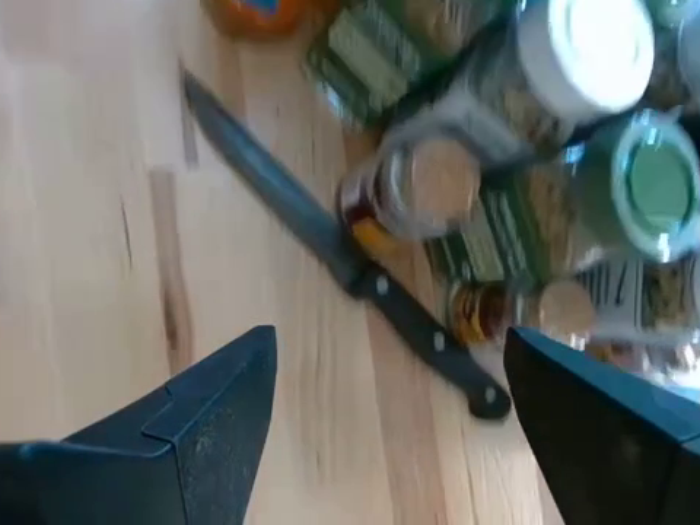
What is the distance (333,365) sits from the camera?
0.691 ft

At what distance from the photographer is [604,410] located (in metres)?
0.070

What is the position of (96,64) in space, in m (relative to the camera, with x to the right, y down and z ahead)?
(-0.098, -0.077, 0.182)

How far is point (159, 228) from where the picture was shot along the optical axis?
0.611 ft

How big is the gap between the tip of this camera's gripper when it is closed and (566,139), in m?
0.099

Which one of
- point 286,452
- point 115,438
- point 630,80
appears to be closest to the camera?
point 115,438

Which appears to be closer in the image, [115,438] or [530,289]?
[115,438]

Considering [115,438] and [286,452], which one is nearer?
[115,438]

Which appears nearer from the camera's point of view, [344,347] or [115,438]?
[115,438]

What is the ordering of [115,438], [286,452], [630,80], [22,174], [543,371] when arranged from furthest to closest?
1. [286,452]
2. [22,174]
3. [630,80]
4. [543,371]
5. [115,438]

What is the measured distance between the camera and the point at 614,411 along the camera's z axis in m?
0.068

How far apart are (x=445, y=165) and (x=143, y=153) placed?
11.8 centimetres

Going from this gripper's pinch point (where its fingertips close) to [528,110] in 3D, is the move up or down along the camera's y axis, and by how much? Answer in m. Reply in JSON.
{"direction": "up", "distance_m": 0.068}

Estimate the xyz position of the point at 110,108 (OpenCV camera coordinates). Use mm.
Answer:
(-93, -60, 182)

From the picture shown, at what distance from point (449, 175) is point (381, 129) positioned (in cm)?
6.9

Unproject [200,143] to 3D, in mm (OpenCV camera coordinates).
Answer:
(-62, -49, 195)

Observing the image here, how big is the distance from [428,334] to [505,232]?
64mm

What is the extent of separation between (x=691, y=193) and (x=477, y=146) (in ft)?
0.233

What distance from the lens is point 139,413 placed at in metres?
0.064

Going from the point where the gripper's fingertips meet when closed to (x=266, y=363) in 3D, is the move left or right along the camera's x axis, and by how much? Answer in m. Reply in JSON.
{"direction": "left", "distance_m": 0.027}

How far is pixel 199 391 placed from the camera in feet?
0.235

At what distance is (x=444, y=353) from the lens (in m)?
0.222

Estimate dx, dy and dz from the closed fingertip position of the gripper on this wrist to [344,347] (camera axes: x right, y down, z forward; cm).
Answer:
(-1.3, 2.0, 10.4)

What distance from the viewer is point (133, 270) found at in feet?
0.595

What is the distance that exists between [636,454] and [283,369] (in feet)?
0.507

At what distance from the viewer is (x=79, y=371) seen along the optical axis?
17.2 cm

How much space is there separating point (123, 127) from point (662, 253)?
0.196 m
